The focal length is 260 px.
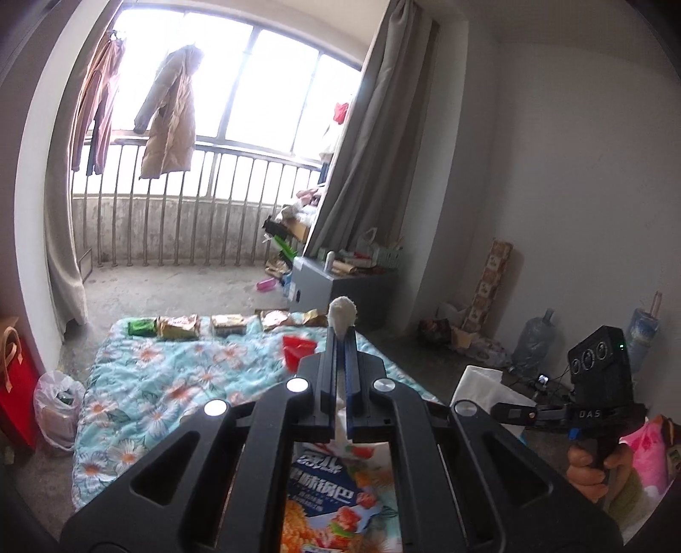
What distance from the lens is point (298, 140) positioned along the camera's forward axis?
2489mm

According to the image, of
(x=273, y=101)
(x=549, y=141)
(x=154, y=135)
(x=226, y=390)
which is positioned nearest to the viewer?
(x=226, y=390)

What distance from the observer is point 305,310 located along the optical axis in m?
1.466

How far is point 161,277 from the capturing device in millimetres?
1695

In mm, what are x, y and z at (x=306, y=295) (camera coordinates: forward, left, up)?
(1453, 199, -133)

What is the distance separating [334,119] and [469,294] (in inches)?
77.06

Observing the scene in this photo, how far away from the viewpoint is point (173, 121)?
3.947ft

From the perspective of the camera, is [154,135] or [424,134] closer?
[154,135]

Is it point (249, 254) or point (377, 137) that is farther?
point (249, 254)

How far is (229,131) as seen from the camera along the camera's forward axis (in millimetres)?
2023

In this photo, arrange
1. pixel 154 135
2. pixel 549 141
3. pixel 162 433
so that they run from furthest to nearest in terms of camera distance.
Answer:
pixel 549 141 > pixel 154 135 > pixel 162 433

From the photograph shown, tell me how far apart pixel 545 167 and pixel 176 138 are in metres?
2.658

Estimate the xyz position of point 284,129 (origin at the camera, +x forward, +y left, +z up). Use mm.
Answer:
(2346, 593, 1449)

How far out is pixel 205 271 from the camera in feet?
6.642

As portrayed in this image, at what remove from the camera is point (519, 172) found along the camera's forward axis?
1588mm

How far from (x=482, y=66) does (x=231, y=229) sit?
8.528 ft

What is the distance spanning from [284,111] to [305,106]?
0.253 metres

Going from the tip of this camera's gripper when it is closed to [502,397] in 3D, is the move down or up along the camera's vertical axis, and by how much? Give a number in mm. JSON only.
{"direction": "down", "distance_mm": 80}

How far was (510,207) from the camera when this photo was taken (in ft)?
5.527

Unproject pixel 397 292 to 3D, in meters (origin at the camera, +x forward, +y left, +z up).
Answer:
(1.794, -0.383, -0.151)

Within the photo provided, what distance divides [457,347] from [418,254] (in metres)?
0.682

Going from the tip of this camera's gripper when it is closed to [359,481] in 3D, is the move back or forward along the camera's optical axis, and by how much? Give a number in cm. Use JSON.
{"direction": "forward", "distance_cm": 10.2}

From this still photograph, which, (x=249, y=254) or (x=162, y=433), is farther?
(x=249, y=254)

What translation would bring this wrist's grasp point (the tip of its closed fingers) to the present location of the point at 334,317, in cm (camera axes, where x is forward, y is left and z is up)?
(-1.6, 0.3, 1.4)

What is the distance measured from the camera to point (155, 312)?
1267 millimetres

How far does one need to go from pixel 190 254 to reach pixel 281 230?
0.931 m

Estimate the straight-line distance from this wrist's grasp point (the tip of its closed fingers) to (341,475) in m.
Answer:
0.227
